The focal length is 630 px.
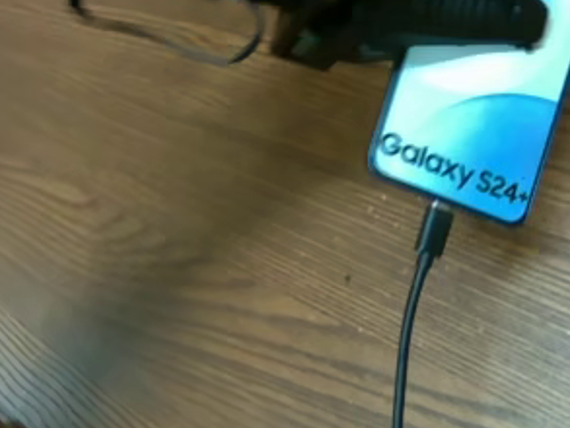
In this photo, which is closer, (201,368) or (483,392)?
(483,392)

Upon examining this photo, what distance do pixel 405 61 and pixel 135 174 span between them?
0.298m

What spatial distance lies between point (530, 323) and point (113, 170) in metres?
0.346

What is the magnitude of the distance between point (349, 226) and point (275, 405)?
119mm

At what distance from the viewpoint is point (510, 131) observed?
26.0cm

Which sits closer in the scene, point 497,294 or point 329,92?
point 497,294

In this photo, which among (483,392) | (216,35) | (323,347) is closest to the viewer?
(483,392)

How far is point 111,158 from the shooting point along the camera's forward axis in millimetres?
527

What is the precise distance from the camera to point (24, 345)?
51.6 centimetres

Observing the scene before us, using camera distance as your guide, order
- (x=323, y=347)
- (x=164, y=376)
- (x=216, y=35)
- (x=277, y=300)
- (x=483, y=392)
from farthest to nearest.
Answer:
(x=216, y=35) → (x=164, y=376) → (x=277, y=300) → (x=323, y=347) → (x=483, y=392)

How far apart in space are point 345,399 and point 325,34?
0.684 feet

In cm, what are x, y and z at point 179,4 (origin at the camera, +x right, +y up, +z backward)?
(-8.8, 17.4, -54.0)

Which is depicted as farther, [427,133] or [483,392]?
[483,392]

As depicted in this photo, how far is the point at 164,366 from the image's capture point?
1.420 ft

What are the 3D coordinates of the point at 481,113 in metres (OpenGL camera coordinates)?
(0.080, 0.040, -0.260)

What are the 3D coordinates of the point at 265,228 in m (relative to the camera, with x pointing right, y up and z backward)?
(-0.013, -0.010, -0.424)

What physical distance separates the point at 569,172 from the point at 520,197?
93 millimetres

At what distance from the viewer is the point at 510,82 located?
0.860 ft

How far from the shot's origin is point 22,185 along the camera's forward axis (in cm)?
58.1

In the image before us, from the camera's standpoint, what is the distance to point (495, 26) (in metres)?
0.253

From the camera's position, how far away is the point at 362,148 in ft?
1.325

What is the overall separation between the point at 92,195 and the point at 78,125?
0.077m

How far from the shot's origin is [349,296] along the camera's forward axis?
1.238ft
